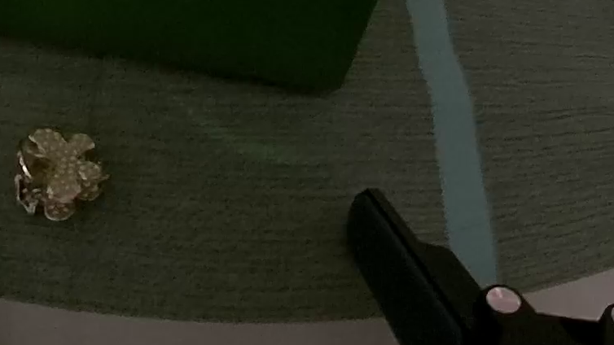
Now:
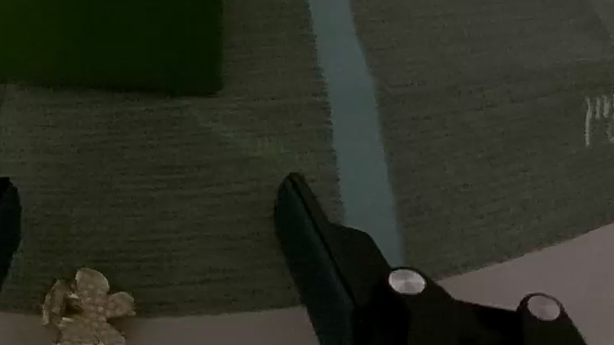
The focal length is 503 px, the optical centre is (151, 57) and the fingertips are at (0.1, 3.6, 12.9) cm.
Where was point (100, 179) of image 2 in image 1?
[212, 172]
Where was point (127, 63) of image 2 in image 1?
[253, 53]
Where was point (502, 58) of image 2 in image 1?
[577, 91]
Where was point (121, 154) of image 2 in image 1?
[235, 147]
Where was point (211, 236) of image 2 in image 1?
[328, 240]
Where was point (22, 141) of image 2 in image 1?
[123, 123]
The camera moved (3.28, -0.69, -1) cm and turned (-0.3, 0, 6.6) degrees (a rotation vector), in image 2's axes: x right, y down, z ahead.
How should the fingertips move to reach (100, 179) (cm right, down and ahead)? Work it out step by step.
Match in image 1: (212, 172)
Lens distortion: small
With the camera's turn undone = (212, 172) rotated by (0.3, 0, -6.6) degrees = (225, 161)
Shift in x = 225 - 100 = 125 px
Pixels from centre = 225 - 151 = 74 px
Depth = (focal length * move right - pixels from centre * move ahead) / shift = (503 * 3.28 - 74 * (-1)) / 125 = (1649.84 - (-74)) / 125 = 1723.84 / 125 = 13.8 cm
Right of the camera = (x - centre x) * depth / focal length = (100 - 151) * 13.8 / 503 = -1.4 cm
Down from the camera = (y - centre y) * depth / focal length = (179 - 57) * 13.8 / 503 = 3.3 cm
From the fingertips = (right, down, depth) - fingertips = (-1.4, 3.3, 13.8) - (0.1, 3.6, 12.9) = (-1.5, -0.3, 0.9) cm
Is that point where the fingertips would close? maybe
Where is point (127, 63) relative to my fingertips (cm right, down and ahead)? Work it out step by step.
Match in image 1: (253, 53)
Lens distortion: small
With the camera's turn undone = (253, 53) rotated by (0.3, 0, -6.6) degrees = (252, 39)
Shift in x = 252 - 127 = 125 px
Pixels from centre = 252 - 151 = 101 px
Depth = (focal length * move right - pixels from centre * move ahead) / shift = (503 * 3.28 - 101 * (-1)) / 125 = (1649.84 - (-101)) / 125 = 1750.84 / 125 = 14.0 cm
Right of the camera = (x - centre x) * depth / focal length = (127 - 151) * 14.0 / 503 = -0.7 cm
Down from the camera = (y - centre y) * depth / focal length = (63 - 57) * 14.0 / 503 = 0.2 cm
From the fingertips = (right, down, depth) - fingertips = (-0.7, 0.2, 14.0) - (0.1, 3.6, 12.9) = (-0.8, -3.4, 1.1) cm
Is that point where the fingertips would close? no
